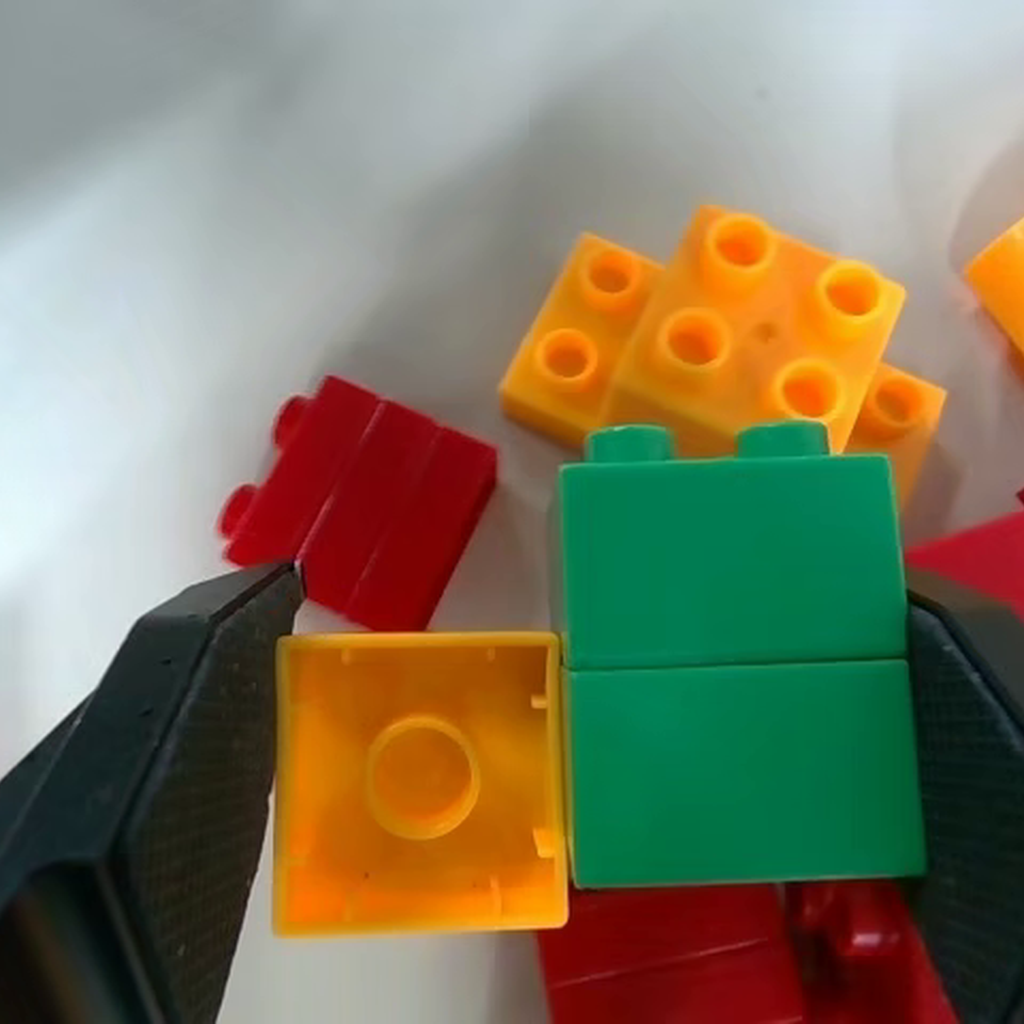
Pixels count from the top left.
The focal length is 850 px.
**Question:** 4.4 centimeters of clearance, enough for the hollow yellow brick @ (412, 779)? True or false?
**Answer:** True

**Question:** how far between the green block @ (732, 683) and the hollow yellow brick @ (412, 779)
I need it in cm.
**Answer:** Best guess: 3.4 centimeters.

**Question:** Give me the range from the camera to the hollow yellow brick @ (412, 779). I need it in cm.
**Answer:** About 8.7 centimeters.

